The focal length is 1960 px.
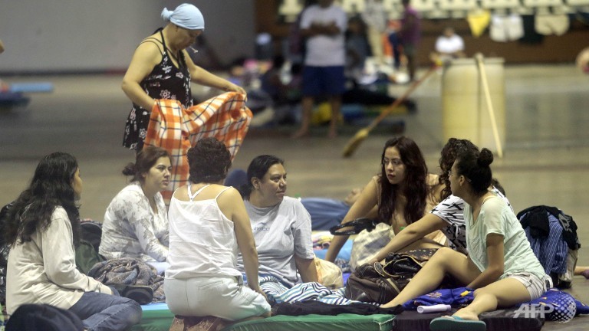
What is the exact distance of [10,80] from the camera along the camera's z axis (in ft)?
169

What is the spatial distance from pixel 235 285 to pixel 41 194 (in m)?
1.09

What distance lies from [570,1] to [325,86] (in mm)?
29445

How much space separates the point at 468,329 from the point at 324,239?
5078 millimetres

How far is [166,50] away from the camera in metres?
13.5

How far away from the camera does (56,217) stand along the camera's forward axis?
9734mm

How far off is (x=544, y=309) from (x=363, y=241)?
2374 millimetres

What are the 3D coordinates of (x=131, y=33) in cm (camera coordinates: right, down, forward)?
(-463, -376, 5553)

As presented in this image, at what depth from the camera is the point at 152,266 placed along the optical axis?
1188cm

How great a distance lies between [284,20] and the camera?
54.3 metres

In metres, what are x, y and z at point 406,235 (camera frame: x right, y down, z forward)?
(0.67, 0.42, 11.68)

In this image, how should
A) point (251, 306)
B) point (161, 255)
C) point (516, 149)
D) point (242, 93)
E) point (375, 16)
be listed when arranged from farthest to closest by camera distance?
point (375, 16) → point (516, 149) → point (242, 93) → point (161, 255) → point (251, 306)

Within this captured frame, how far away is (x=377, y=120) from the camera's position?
26.3 m

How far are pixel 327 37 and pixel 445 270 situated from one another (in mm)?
15529

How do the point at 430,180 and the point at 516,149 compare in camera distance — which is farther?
the point at 516,149

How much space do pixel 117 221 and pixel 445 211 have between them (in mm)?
2154

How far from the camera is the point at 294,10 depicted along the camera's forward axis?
5422cm

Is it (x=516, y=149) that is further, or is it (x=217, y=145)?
(x=516, y=149)

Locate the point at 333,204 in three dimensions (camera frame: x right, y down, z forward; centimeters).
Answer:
(32, 33, 1625)

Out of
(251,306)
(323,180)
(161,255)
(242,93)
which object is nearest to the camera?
(251,306)

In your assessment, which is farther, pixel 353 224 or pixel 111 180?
pixel 111 180

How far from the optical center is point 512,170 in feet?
69.9

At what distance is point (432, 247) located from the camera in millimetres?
11937
